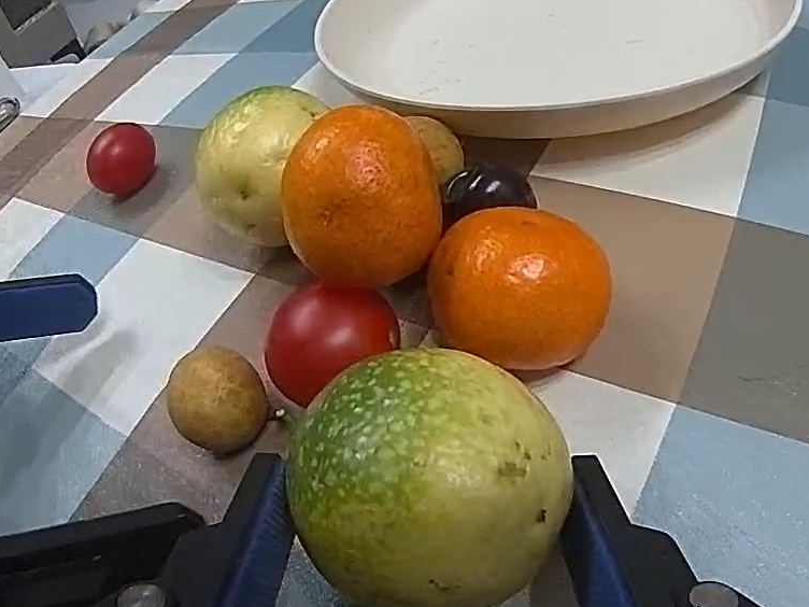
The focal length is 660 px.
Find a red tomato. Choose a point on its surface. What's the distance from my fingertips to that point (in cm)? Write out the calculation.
Where the fingertips would meet: at (429, 494), depth ≈ 12.9 cm
Red tomato: at (325, 328), depth ≈ 14.8 cm
Forward = object depth − fingertip depth = 14.8 − 12.9 = 1.9 cm
Right of the fingertips ≈ -2.3 cm
Down from the fingertips ≈ -3.3 cm
Distance = √(forward² + right² + down²) = √(1.9² + (-2.3)² + (-3.3)²) = 4.4 cm
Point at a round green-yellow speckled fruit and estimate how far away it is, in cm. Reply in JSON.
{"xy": [426, 469], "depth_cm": 9.6}
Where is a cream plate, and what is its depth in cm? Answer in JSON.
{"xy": [557, 23], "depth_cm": 26.5}
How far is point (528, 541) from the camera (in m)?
0.099
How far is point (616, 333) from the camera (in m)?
0.163
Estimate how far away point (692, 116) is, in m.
0.210
